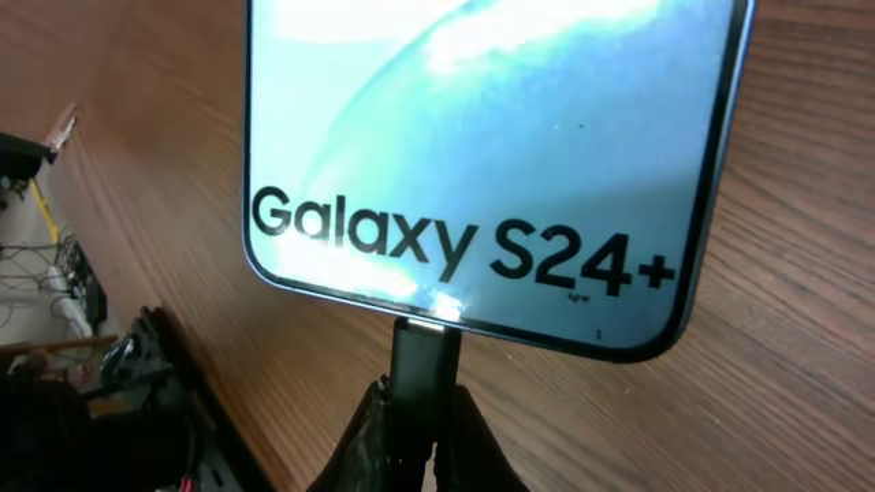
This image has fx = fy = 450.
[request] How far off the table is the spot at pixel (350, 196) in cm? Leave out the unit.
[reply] 21.9
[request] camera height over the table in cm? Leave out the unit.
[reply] 27.4
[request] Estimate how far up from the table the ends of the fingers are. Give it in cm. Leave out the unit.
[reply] 18.6
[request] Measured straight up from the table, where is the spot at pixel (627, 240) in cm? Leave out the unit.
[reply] 20.9
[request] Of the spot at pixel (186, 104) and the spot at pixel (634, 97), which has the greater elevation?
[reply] spot at pixel (634, 97)
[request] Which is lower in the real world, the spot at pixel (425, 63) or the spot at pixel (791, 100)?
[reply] spot at pixel (791, 100)
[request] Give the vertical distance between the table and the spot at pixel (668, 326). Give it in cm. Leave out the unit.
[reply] 20.4
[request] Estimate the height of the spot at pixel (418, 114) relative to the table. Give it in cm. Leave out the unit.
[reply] 22.0
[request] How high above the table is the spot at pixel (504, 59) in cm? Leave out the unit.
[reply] 22.0
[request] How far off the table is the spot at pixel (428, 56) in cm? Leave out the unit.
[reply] 22.3
